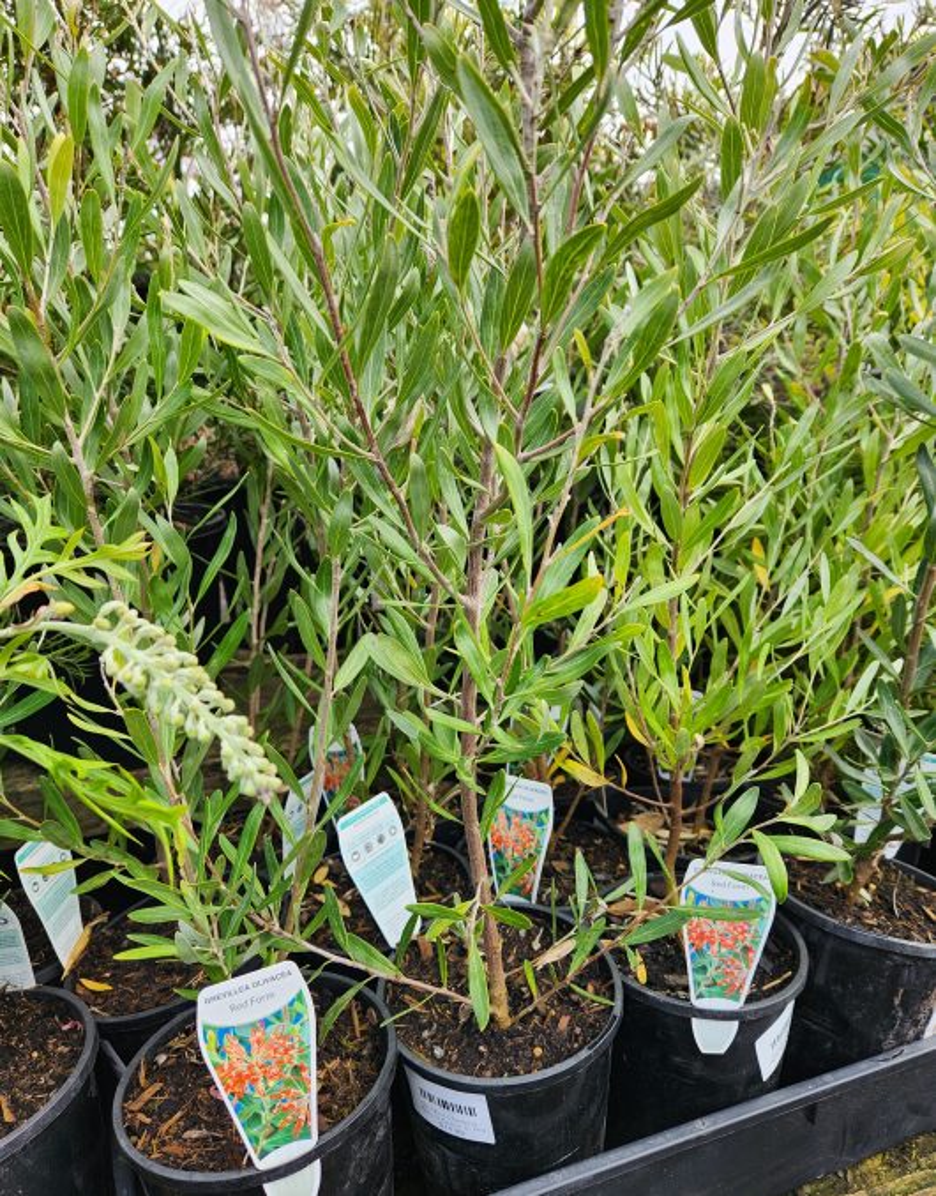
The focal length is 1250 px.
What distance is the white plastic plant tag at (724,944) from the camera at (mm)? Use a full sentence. Along the camera's viewing axis, the white plastic plant tag at (724,944) is 788 millimetres out.
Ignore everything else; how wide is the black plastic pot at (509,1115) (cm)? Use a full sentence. The width of the black plastic pot at (509,1115) is 12.5 centimetres.
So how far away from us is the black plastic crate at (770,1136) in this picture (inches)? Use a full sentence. Along the camera's viewing axis, the black plastic crate at (770,1136) is 32.5 inches out.
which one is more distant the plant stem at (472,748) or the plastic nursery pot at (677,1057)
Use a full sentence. Of the plant stem at (472,748) and the plastic nursery pot at (677,1057), the one sitting further away is the plastic nursery pot.
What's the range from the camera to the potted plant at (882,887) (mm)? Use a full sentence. From where the picture was taken, the potted plant at (882,887) is about 915 millimetres away.
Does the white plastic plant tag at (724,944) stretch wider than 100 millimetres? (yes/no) No
